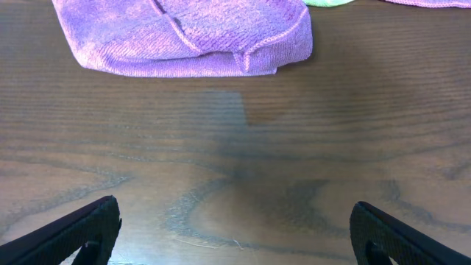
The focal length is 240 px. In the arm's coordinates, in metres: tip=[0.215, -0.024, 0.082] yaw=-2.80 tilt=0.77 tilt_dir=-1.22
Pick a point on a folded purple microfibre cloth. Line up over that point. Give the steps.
Folded purple microfibre cloth: pixel (185, 37)
Spot straight below the gripper: (235, 217)
Offset right in the image ≈ -0.041 m
Offset up in the image ≈ 0.136 m
Image right, in the arm's axes = (cos(yaw), sin(yaw)) = (cos(-2.80), sin(-2.80)) = (-0.942, -0.335)
Image up, in the arm's axes = (-sin(yaw), cos(yaw)) = (0.335, -0.942)
Move = offset right × image right + offset up × image up = -0.041 × (-0.942, -0.335) + 0.136 × (0.335, -0.942) = (0.084, -0.114) m
Target = tip + move = (0.215, -0.024) + (0.084, -0.114) = (0.299, -0.138) m
Length of the move = √(0.084² + (-0.114)²) = 0.142 m
Lined up before moving (within 0.02 m)? 0.142 ≥ 0.02, so no
